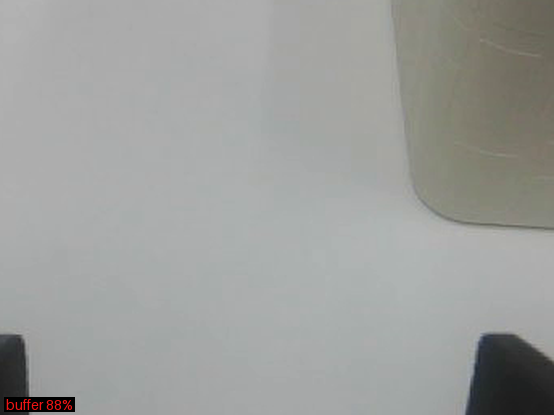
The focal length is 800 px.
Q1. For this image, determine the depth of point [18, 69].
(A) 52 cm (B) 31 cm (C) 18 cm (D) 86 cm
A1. (A)

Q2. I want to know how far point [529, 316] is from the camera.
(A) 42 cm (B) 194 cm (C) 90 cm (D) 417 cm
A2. (A)

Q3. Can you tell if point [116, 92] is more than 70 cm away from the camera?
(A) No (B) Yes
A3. (A)

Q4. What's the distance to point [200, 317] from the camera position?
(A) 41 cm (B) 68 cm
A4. (A)

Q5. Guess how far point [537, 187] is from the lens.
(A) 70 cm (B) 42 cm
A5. (B)

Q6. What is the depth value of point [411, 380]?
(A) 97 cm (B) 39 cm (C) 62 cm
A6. (B)

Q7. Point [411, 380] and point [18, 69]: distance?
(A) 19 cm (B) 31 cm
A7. (B)

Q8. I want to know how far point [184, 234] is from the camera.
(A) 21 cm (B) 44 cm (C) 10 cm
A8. (B)

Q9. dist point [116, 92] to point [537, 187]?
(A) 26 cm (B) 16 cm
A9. (A)

